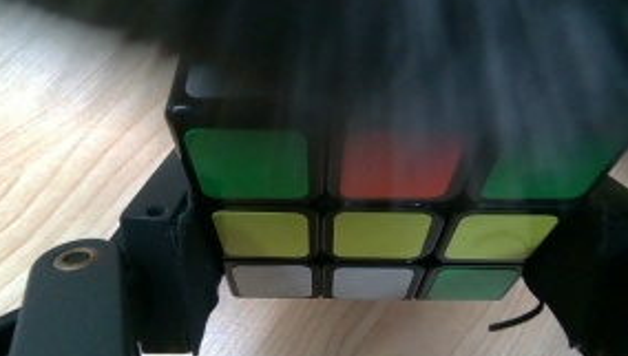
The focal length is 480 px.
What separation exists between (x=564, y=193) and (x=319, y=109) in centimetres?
4.0

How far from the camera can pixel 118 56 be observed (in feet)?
0.61

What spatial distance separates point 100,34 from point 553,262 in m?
0.18

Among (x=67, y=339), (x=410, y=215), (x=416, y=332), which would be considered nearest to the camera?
(x=67, y=339)

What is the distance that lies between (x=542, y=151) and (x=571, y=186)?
10 millimetres

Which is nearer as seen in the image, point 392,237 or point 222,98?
point 222,98

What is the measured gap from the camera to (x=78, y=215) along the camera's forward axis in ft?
0.51

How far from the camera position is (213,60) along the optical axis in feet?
0.20

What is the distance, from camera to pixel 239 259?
0.291 ft

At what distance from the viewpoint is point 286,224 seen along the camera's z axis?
0.08 m

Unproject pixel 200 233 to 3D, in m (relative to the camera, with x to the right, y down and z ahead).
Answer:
(-0.019, 0.009, 0.081)

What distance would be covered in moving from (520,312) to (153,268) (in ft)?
0.36

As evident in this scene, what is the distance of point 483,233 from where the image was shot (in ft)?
0.26

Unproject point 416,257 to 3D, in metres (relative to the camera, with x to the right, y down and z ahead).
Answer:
(0.018, 0.014, 0.086)

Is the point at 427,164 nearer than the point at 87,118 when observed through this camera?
Yes

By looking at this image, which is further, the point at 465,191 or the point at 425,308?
the point at 425,308

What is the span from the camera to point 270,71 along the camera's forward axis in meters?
0.06

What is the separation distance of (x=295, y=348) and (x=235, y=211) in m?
0.07

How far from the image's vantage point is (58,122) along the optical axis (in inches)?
6.77

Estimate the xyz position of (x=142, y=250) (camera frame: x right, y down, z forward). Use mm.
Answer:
(-25, 11, 72)

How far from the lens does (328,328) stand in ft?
0.45

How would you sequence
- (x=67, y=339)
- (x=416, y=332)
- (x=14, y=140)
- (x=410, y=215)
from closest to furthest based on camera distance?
(x=67, y=339)
(x=410, y=215)
(x=416, y=332)
(x=14, y=140)

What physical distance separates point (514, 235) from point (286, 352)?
0.08 metres
